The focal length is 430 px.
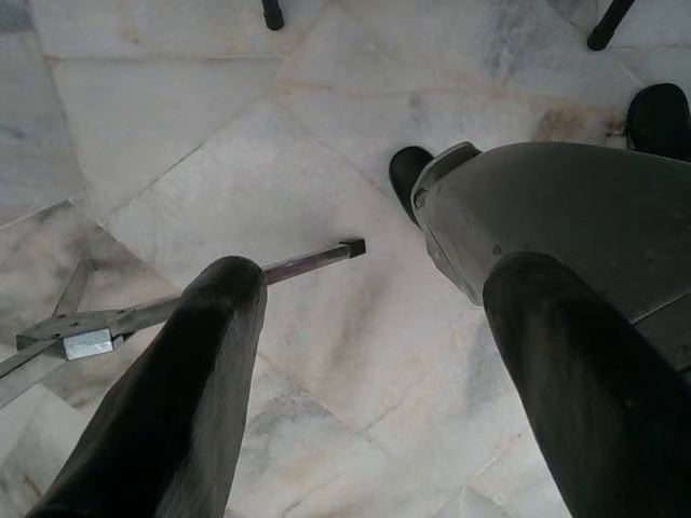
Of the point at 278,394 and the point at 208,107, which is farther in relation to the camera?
the point at 278,394

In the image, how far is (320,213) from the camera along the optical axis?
61.0 centimetres

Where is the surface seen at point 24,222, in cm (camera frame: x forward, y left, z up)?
(64.6, 49.0, 5.6)

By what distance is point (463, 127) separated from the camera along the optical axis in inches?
22.60

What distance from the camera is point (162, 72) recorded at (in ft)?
1.907

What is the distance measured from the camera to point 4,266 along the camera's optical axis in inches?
26.23

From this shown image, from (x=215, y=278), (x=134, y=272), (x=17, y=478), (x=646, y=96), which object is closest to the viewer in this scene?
(x=215, y=278)

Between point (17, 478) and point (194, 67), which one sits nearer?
point (194, 67)

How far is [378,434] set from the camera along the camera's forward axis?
0.682 meters

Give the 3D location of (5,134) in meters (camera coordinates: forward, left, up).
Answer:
(0.618, 0.495, 0.182)

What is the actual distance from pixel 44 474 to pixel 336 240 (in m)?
0.687

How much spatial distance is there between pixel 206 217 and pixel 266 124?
0.159m

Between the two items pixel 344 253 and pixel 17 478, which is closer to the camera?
pixel 344 253

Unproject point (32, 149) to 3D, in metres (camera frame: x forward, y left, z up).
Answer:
(0.619, 0.457, 0.161)

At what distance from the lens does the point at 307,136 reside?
0.588 meters

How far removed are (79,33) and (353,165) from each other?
414mm

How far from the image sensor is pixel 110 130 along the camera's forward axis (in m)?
0.603

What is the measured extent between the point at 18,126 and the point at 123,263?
243 millimetres

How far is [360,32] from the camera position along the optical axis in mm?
555

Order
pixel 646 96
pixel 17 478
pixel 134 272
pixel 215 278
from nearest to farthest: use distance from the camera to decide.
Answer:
pixel 215 278, pixel 646 96, pixel 134 272, pixel 17 478

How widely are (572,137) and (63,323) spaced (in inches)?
24.50

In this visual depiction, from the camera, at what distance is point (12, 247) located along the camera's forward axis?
658mm

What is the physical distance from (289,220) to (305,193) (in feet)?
0.147
